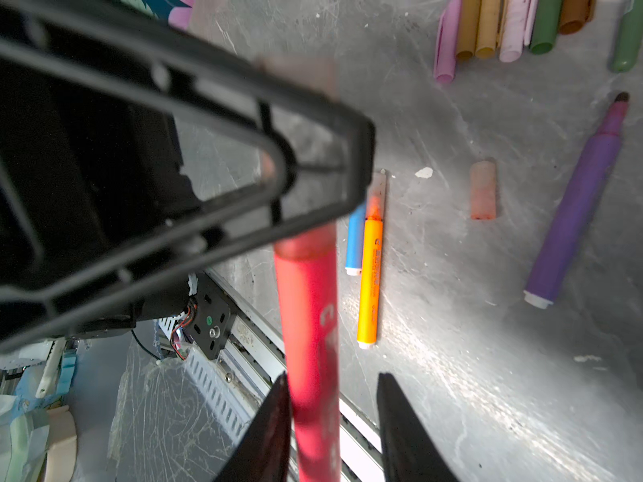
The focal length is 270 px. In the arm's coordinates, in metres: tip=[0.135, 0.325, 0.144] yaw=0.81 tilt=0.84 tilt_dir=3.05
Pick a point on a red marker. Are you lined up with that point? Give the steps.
Red marker: pixel (307, 300)
Spot straight below the gripper: (328, 386)
Error right in the image ≈ 0.017 m, ignoring height (the point only appears left of the landing spot because of the viewpoint)
Error up in the image ≈ 0.030 m
Image right, in the arm's axes = (cos(yaw), sin(yaw)) = (cos(0.81), sin(0.81)) = (0.689, 0.724)
Image up, in the arm's axes = (-sin(yaw), cos(yaw)) = (-0.724, 0.689)
Move = error right × image right + error up × image up = 0.017 × (0.689, 0.724) + 0.030 × (-0.724, 0.689) = (-0.010, 0.033) m
Target = tip + move = (0.135, 0.325) + (-0.010, 0.033) = (0.125, 0.358) m
Distance to move = √((-0.010)² + 0.033²) = 0.034 m
Lined up (within 0.02 m)? 0.034 ≥ 0.02, so no
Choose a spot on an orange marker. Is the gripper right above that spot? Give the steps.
Orange marker: pixel (370, 279)
Spot straight below the gripper: (328, 386)
Error right in the image ≈ -0.041 m, ignoring height (the point only appears right of the landing spot because of the viewpoint)
Error up in the image ≈ 0.034 m
Image right, in the arm's axes = (cos(yaw), sin(yaw)) = (cos(0.81), sin(0.81)) = (0.689, 0.724)
Image up, in the arm's axes = (-sin(yaw), cos(yaw)) = (-0.724, 0.689)
Move = error right × image right + error up × image up = -0.041 × (0.689, 0.724) + 0.034 × (-0.724, 0.689) = (-0.053, -0.006) m
Target = tip + move = (0.135, 0.325) + (-0.053, -0.006) = (0.082, 0.319) m
Distance to move = √((-0.053)² + (-0.006)²) = 0.053 m
Lined up (within 0.02 m)? 0.053 ≥ 0.02, so no
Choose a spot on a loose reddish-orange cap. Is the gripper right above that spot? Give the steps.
Loose reddish-orange cap: pixel (482, 190)
Spot straight below the gripper: (328, 386)
Error right in the image ≈ 0.045 m
Error up in the image ≈ 0.089 m
Image right, in the arm's axes = (cos(yaw), sin(yaw)) = (cos(0.81), sin(0.81)) = (0.689, 0.724)
Image up, in the arm's axes = (-sin(yaw), cos(yaw)) = (-0.724, 0.689)
Move = error right × image right + error up × image up = 0.045 × (0.689, 0.724) + 0.089 × (-0.724, 0.689) = (-0.033, 0.094) m
Target = tip + move = (0.135, 0.325) + (-0.033, 0.094) = (0.102, 0.419) m
Distance to move = √((-0.033)² + 0.094²) = 0.100 m
Lined up (within 0.02 m)? 0.100 ≥ 0.02, so no
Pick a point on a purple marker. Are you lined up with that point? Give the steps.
Purple marker: pixel (572, 217)
Spot straight below the gripper: (328, 386)
Error right in the image ≈ 0.087 m
Error up in the image ≈ 0.066 m
Image right, in the arm's axes = (cos(yaw), sin(yaw)) = (cos(0.81), sin(0.81)) = (0.689, 0.724)
Image up, in the arm's axes = (-sin(yaw), cos(yaw)) = (-0.724, 0.689)
Move = error right × image right + error up × image up = 0.087 × (0.689, 0.724) + 0.066 × (-0.724, 0.689) = (0.012, 0.108) m
Target = tip + move = (0.135, 0.325) + (0.012, 0.108) = (0.147, 0.433) m
Distance to move = √(0.012² + 0.108²) = 0.109 m
Lined up (within 0.02 m)? 0.109 ≥ 0.02, so no
